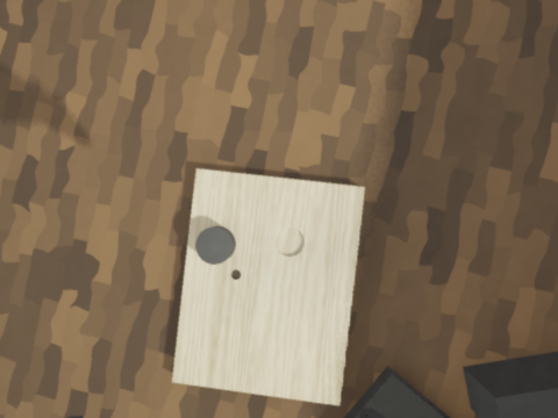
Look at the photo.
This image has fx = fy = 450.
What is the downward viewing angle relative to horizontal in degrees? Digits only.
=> 87
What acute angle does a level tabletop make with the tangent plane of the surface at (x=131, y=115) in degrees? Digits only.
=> 0
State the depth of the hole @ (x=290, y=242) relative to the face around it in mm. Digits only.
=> 3
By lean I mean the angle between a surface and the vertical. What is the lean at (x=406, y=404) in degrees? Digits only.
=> 90
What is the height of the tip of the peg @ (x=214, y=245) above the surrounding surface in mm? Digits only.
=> 14
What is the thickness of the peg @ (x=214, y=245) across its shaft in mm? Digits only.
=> 25
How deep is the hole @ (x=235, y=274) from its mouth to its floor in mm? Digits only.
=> 10
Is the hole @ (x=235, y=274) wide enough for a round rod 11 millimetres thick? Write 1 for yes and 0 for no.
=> 0
